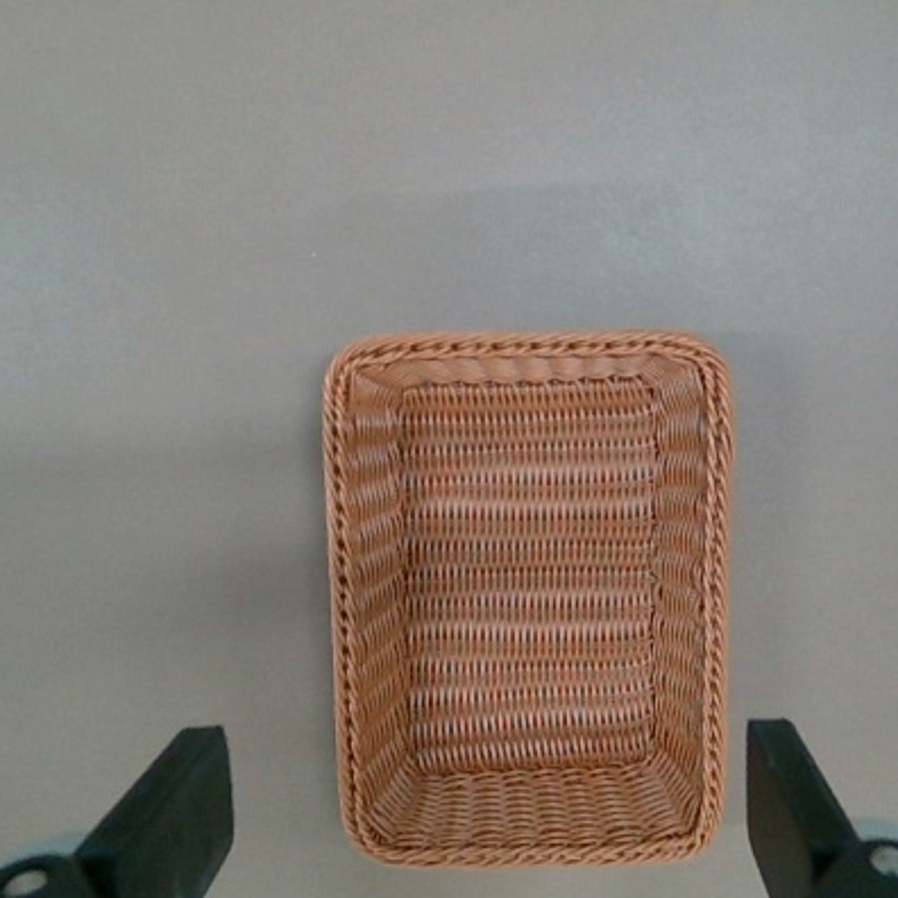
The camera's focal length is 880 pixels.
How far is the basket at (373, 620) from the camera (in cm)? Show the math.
Actual size ≈ 33.4 cm
Opposite edges: (527, 337), (532, 863)
Size in the image = √((532 − 527)² + (863 − 337)²) = 526 px
Depth = focal length × actual size ÷ size in the image = 880 × 33.4 ÷ 526 = 55.9 cm
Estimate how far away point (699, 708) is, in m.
0.562
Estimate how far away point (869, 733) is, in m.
0.613
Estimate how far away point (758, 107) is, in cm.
55.9
